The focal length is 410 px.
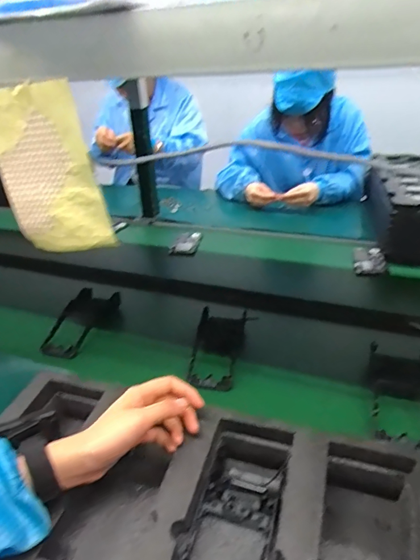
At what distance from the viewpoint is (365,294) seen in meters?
0.91

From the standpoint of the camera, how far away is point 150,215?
1.20 metres

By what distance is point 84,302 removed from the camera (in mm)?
759

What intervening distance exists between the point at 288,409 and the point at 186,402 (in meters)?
0.23

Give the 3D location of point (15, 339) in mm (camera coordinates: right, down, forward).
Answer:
(-362, 110, 727)

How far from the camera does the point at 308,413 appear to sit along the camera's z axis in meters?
0.59

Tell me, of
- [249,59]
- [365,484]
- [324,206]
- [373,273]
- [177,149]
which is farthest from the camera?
[177,149]

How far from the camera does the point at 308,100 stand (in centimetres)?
116.5

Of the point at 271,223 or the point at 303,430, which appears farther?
the point at 271,223

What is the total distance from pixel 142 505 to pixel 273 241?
2.803 feet

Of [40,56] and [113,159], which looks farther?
[113,159]

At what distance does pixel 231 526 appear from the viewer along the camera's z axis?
369mm

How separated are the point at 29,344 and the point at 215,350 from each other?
33.1cm

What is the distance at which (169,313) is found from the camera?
0.84 metres

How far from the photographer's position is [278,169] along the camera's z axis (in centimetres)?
141.0

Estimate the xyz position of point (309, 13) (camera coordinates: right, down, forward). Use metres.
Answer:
(0.070, -0.191, 0.315)

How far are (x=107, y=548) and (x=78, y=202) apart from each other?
0.36 meters

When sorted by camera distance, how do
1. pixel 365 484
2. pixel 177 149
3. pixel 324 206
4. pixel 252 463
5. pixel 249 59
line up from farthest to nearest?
pixel 177 149 > pixel 324 206 > pixel 252 463 > pixel 365 484 > pixel 249 59

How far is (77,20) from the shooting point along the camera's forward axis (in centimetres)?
36.0

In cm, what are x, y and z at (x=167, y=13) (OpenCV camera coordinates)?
(-3.5, -21.2, 34.2)

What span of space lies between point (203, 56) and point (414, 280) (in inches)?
28.47

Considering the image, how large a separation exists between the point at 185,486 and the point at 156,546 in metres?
0.06
